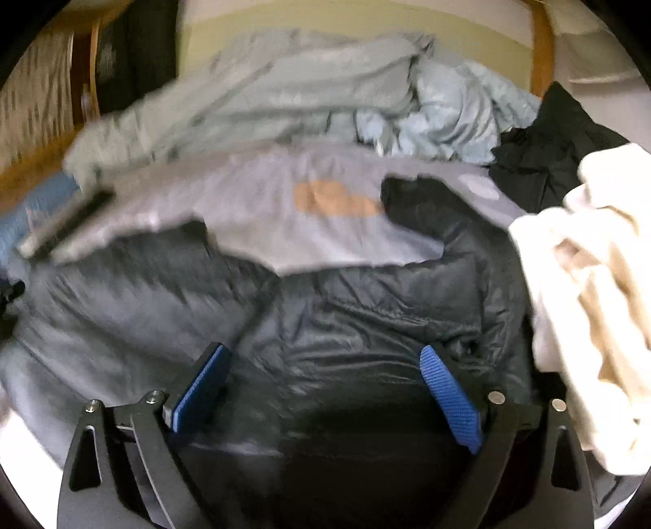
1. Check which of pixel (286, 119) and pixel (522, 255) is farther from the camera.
Pixel (286, 119).
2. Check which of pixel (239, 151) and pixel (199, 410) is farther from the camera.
Pixel (239, 151).
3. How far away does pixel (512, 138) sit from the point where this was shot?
42.4 cm.
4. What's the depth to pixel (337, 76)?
41.1 cm.
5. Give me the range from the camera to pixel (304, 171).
39.5 cm.
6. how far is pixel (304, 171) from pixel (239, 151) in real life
25.4 cm.
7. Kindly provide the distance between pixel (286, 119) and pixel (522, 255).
57.3 cm.
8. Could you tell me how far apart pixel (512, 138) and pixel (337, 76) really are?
45.1 cm.
